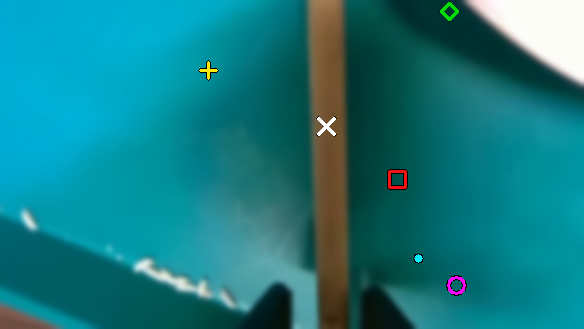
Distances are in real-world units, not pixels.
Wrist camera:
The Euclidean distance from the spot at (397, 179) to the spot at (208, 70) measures 0.056 meters.
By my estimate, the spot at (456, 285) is 0.102 meters from the camera.
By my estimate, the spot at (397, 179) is 0.099 meters from the camera.
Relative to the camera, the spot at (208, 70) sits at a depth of 0.103 meters.
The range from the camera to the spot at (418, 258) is 0.103 meters.
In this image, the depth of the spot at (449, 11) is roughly 0.087 meters.
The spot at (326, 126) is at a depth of 0.090 meters.
